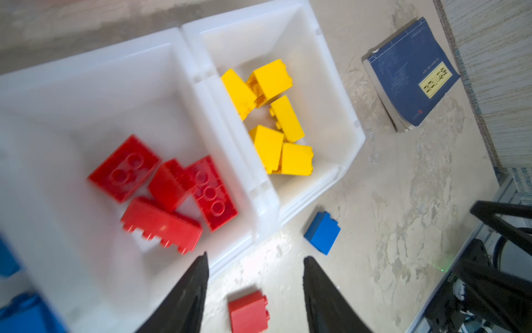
Which of the yellow brick located at column 268, row 81 or the red lego located at column 119, row 176 leaves more empty space between itself and the bottom of the image?
Options: the yellow brick | the red lego
Answer: the yellow brick
When passing the red lego located at column 119, row 176 over to the yellow brick located at column 268, row 81, does the object travel rightward in the photo?
Options: no | yes
Answer: yes
Looking from the camera, on which side of the red lego located at column 119, row 176 would you find the yellow brick located at column 268, row 81, right or left?
Options: right | left
Answer: right
